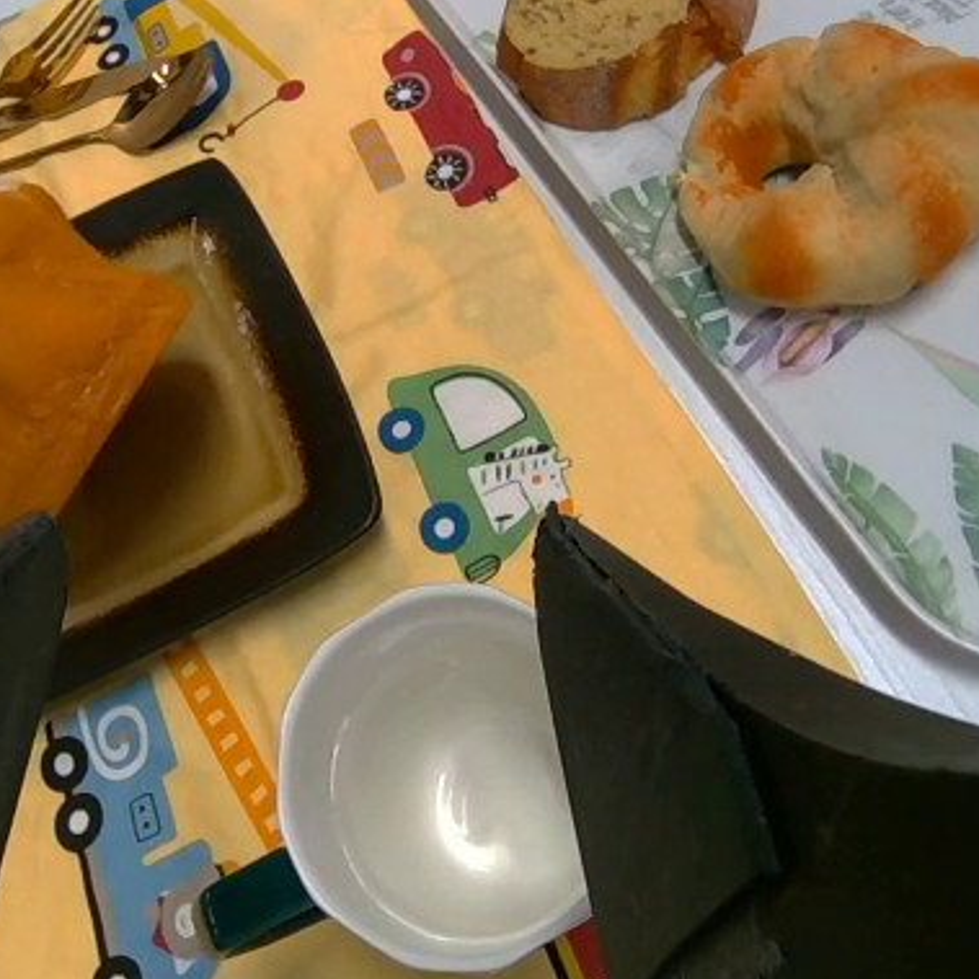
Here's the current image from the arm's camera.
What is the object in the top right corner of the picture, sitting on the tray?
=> It is a round, ring-shaped piece of bread that looks like a bagel.
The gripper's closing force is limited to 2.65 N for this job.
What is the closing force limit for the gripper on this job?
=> 2.65 N
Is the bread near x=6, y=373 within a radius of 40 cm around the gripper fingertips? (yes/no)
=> yes
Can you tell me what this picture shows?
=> A dark gripper reaches over a yellow vehicle-print tablecloth with a white cup, a dark-rimmed square plate holding something orange, gold-coloured cutlery, and a leaf-patterned tray of bread.
